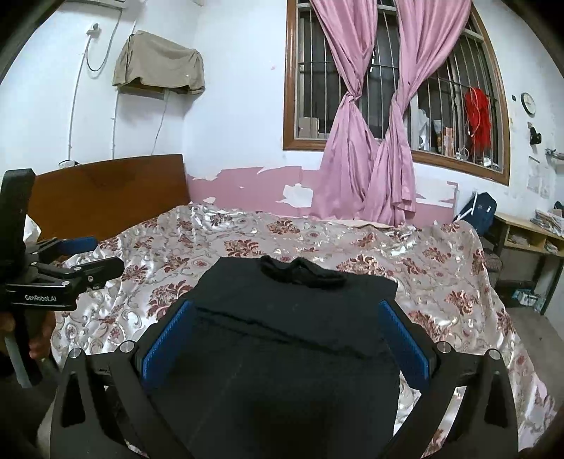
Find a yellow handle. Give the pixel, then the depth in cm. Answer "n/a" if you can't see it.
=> n/a
In terms of distance to the camera, which is greater: the spot at pixel x=186, y=368 or the spot at pixel x=407, y=138? Reply in plain English.
=> The spot at pixel x=407, y=138 is further.
i need the depth for the spot at pixel x=227, y=125
[cm] Reply in plain English.
=> Somewhere near 147.4 cm.
Find a brown headboard and give the pixel. Answer "n/a" if you can't see it.
=> x=109, y=190
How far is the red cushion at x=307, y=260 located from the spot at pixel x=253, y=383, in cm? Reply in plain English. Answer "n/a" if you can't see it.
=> n/a
